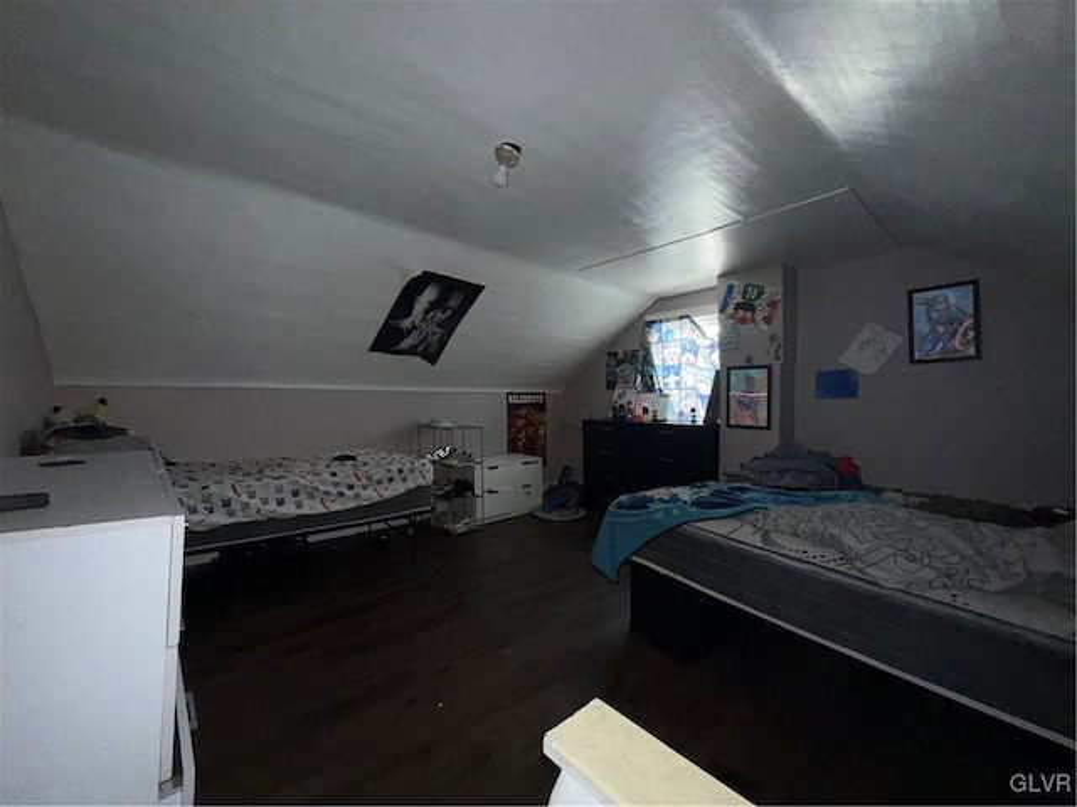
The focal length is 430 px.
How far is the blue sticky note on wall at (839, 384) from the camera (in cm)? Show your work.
Edge pixels: (814, 384), (859, 384)
Actual span ≈ 34.4 cm
Span in the image = 859 - 814 = 45 px
Distance from the camera = focal length * actual span / span in the image = 430 * 34.4 / 45 = 328.7 cm
